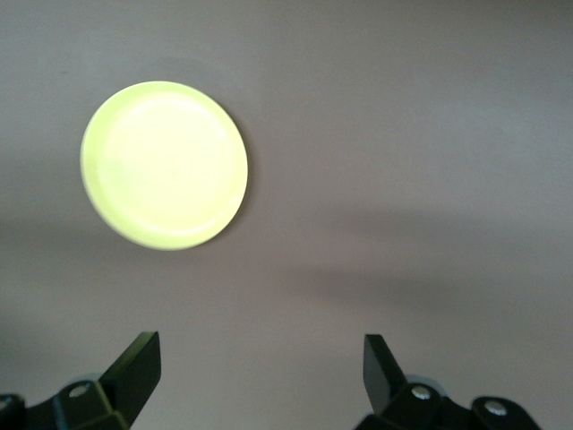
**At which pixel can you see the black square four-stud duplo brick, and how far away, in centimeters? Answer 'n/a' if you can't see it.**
n/a

**plate visible?**
Yes.

**How far away from the viewer does the surface at (99, 95) sit (centimeters)? Roughly is fine. Leave out the unit.**
38

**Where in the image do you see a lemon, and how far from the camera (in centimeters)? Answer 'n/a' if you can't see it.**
n/a

